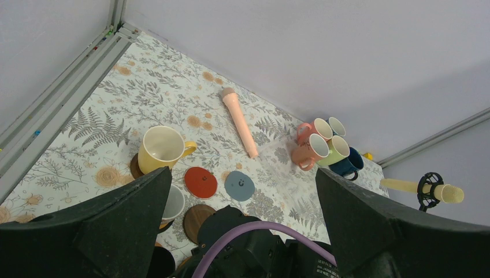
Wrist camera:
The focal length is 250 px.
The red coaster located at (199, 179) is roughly 85 millimeters across.
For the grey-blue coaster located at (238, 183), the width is 83 millimeters.
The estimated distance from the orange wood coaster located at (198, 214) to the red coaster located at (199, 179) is 85 millimeters.
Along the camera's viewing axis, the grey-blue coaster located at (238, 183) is 661 millimeters out.
